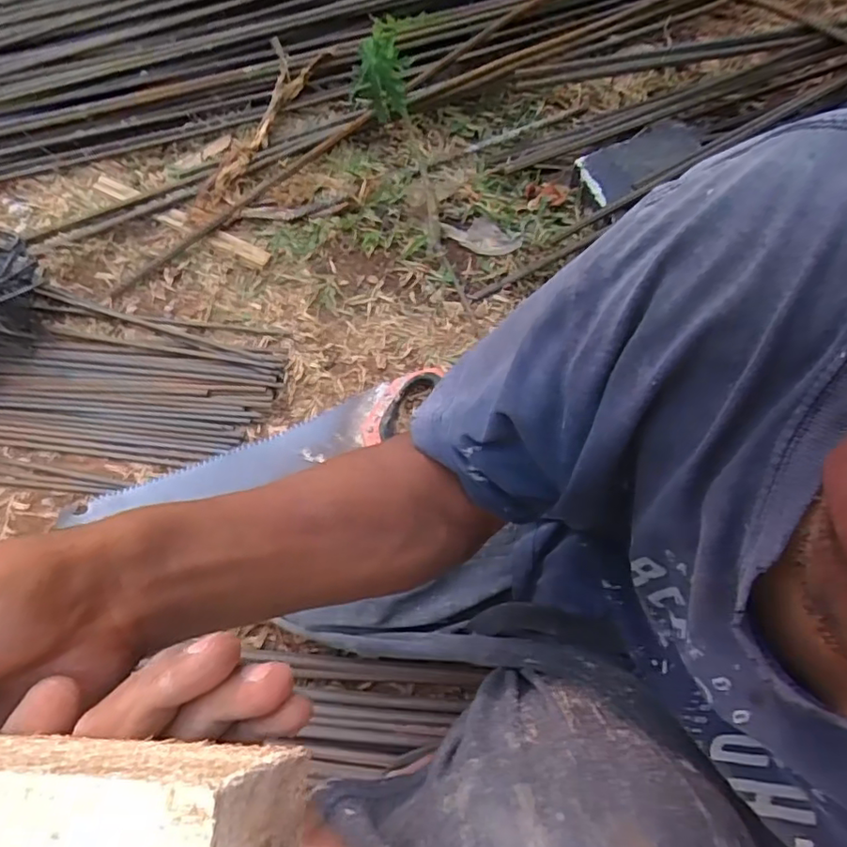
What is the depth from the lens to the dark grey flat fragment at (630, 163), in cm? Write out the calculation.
Edges: (583, 188), (700, 130)
Real size parallel to the image plane ≈ 21.3 cm
Apparent size = √((700 - 583)² + (188 - 130)²) = 131 px
Focal length ≈ 590 px
Depth = focal length × real size / apparent size = 590 × 21.3 / 131 = 95.9 cm
